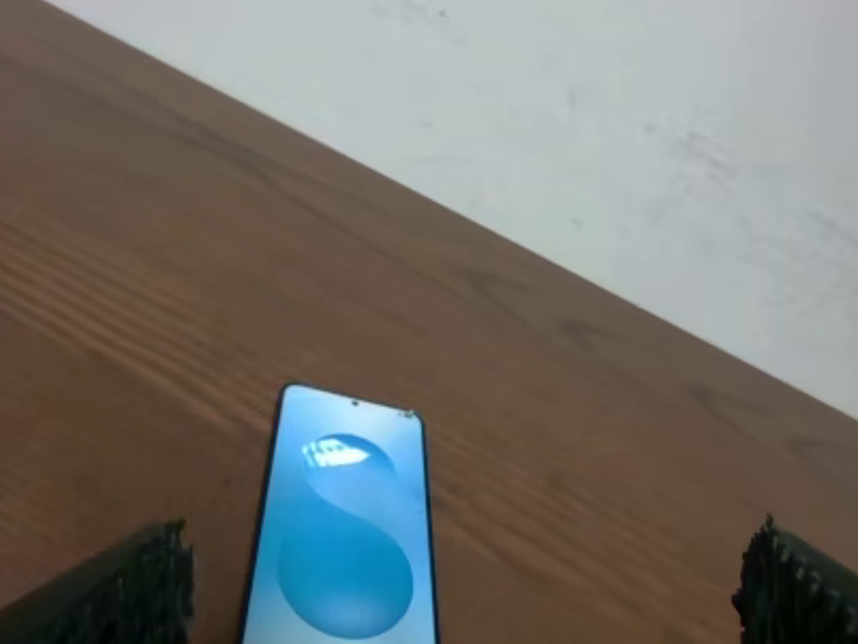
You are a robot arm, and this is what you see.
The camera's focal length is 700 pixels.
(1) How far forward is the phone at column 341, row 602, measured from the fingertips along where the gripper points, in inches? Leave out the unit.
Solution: 4.6
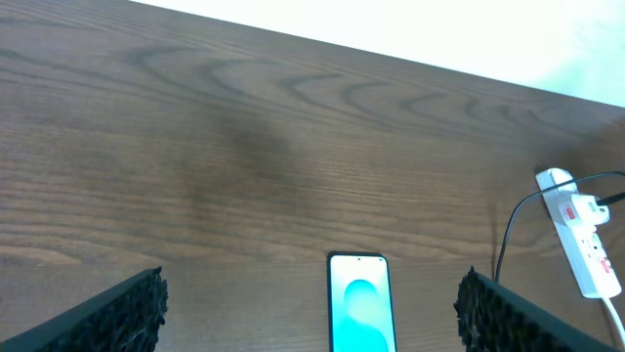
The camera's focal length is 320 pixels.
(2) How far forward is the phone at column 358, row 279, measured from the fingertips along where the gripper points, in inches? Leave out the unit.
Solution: 8.1
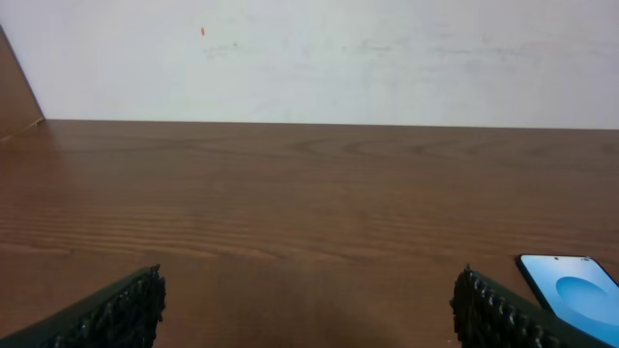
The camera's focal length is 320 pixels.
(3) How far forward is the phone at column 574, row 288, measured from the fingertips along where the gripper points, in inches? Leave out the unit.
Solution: 5.5
